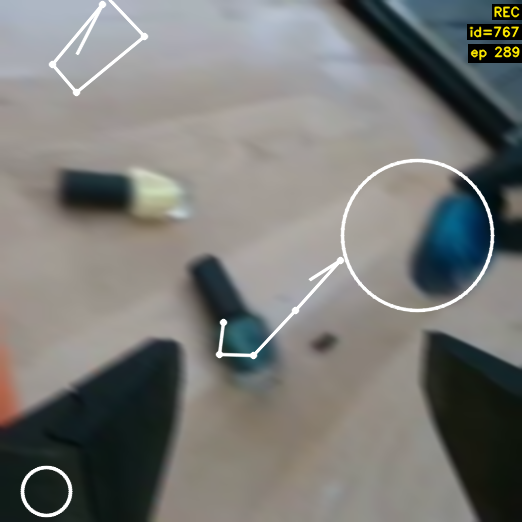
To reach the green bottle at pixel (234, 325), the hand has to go left.
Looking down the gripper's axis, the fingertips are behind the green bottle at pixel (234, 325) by 3.2 inches.
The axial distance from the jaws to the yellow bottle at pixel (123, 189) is 4.6 inches.
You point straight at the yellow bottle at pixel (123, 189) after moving 2.8 inches left and 0.6 inches up.
